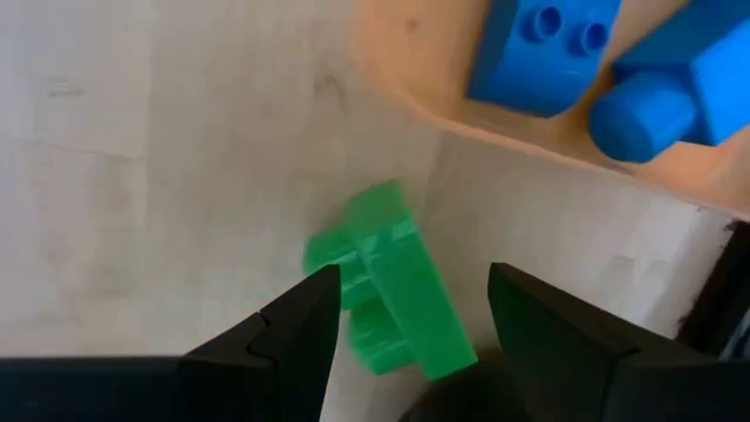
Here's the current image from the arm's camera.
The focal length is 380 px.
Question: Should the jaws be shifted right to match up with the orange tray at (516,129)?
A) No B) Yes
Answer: B

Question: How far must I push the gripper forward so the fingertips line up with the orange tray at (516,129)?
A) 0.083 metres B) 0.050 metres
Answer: B

